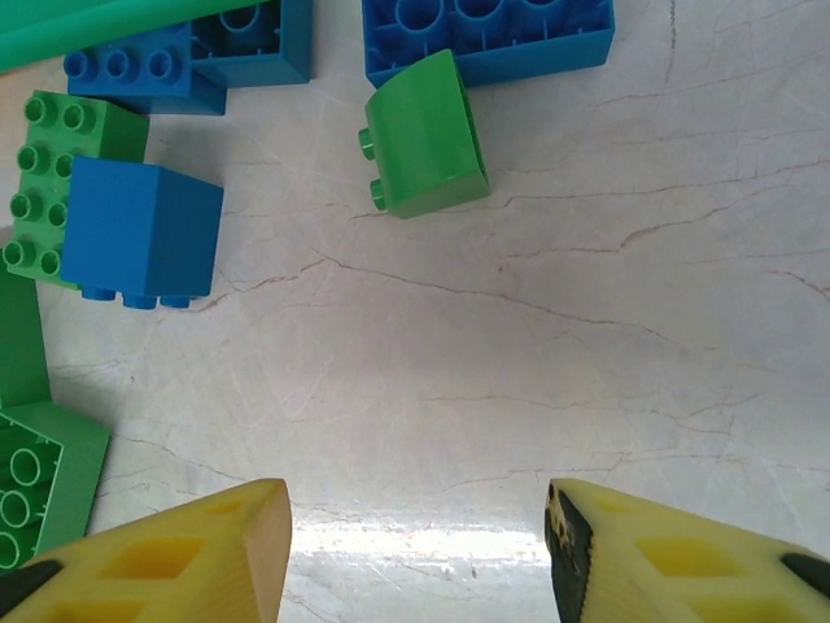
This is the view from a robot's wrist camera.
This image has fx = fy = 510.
<question>Would 'it's to the left of the blue brick at (252, 46)' be a correct hint for locating the small green brick at (70, 126) in this photo?</question>
<answer>yes</answer>
<question>From the camera's view, can you rule out the blue brick at (252, 46) being to the right of the small green brick at (70, 126)?</question>
<answer>no</answer>
